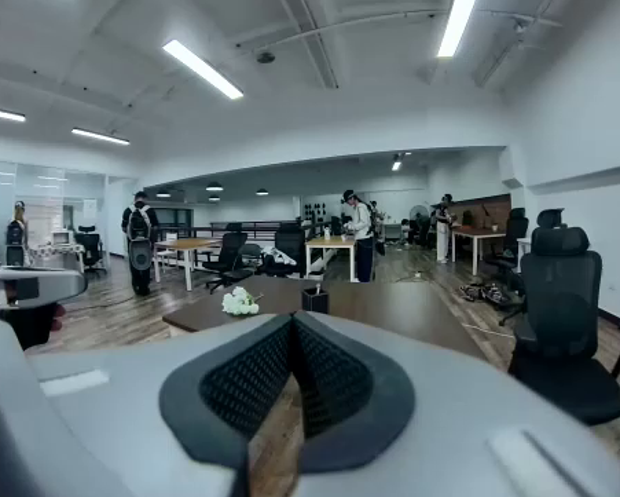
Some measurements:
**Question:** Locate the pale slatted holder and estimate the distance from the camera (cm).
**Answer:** The camera can't see the pale slatted holder from here.

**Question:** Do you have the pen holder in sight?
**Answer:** yes

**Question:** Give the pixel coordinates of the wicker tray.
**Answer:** I can't spot any wicker tray.

